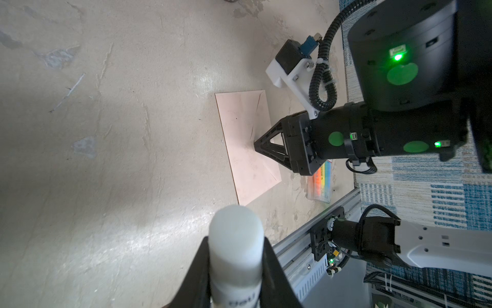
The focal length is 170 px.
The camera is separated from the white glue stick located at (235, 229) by 70mm.
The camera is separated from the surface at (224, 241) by 67mm.
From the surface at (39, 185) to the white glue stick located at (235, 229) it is 161mm.
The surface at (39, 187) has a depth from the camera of 130mm.
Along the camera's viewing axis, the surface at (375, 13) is 137mm out.
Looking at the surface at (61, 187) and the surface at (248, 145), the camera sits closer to the surface at (61, 187).
